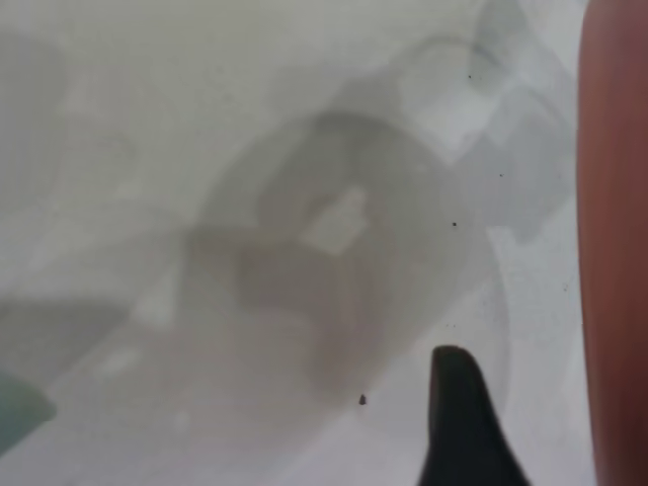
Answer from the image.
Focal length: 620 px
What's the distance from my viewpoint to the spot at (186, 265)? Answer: 257 mm
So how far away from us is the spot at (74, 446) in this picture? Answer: 229 mm
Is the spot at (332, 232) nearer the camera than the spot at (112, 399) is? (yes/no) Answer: No
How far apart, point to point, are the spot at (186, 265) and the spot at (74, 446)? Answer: 79 mm
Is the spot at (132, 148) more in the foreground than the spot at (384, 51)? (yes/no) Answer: Yes
